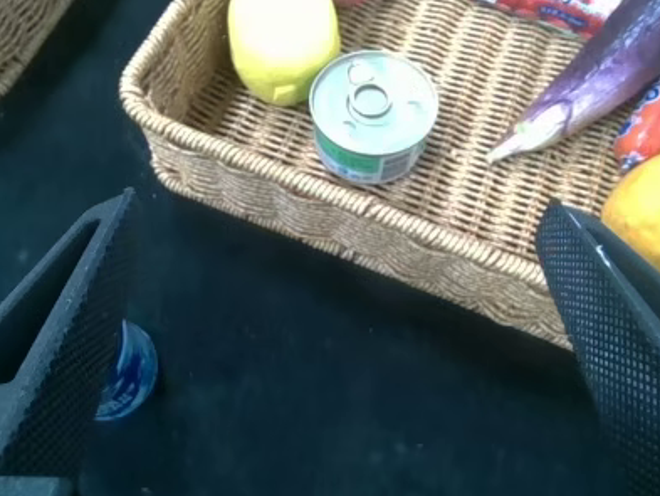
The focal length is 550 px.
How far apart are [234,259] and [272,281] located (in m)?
0.03

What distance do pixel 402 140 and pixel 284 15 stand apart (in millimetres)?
90

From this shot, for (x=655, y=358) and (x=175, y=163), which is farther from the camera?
(x=175, y=163)

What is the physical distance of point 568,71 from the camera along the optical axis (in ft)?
1.01

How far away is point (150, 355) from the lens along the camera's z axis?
10.28 inches

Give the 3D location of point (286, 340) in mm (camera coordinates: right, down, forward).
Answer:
(-23, 47, 280)

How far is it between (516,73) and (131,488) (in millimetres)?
320

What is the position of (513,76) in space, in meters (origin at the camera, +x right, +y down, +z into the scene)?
(0.114, -0.107, 0.345)

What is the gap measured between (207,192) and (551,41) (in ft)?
0.79

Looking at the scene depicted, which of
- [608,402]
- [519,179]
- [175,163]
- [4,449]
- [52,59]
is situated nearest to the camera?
[4,449]

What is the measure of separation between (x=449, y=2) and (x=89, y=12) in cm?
24.0

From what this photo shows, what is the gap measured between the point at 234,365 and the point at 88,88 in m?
0.20

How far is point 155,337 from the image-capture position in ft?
0.91

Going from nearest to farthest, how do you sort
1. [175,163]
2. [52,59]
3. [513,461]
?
1. [513,461]
2. [175,163]
3. [52,59]

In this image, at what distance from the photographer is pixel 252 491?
0.25 meters

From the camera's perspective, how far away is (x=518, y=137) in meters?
0.31

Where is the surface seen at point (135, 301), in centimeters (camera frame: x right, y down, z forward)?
(-10.3, 2.8, 28.3)

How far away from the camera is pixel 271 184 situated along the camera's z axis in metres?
0.25

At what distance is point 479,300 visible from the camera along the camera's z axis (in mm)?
276

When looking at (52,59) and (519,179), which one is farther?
(52,59)

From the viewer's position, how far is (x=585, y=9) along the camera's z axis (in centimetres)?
33.8

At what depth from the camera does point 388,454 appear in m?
0.26

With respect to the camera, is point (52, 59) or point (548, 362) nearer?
point (548, 362)
